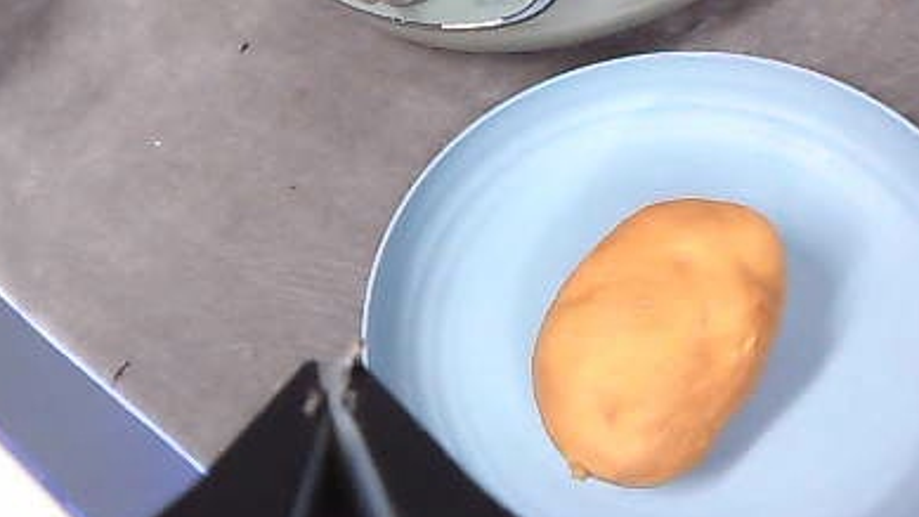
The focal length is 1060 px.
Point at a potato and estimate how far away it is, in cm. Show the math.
Pixel: (657, 334)
Edge pixels: (567, 462), (751, 210)
Span in pixels = √((751 - 567)² + (462 - 210)²) = 312 px
True span ≈ 9.3 cm
Distance = focal length · true span / span in pixels = 1060 · 9.3 / 312 = 31.6 cm
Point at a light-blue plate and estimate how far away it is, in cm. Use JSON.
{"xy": [868, 452], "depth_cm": 32.0}
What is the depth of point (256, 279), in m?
0.425
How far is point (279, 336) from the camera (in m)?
0.409
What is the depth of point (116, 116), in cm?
49.5
